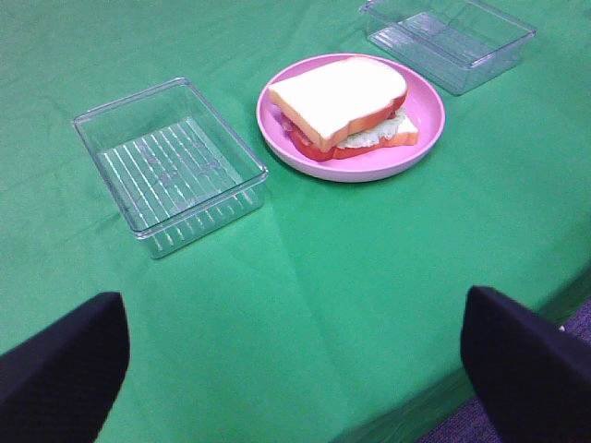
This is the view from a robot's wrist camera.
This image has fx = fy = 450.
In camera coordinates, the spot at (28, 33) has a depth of 69.4 cm.
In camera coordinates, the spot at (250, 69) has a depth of 62.3 cm.
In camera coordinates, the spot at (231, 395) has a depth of 34.5 cm.
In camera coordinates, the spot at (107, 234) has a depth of 44.5 cm.
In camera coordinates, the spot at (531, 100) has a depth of 56.8 cm.
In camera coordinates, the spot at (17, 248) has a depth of 43.7 cm.
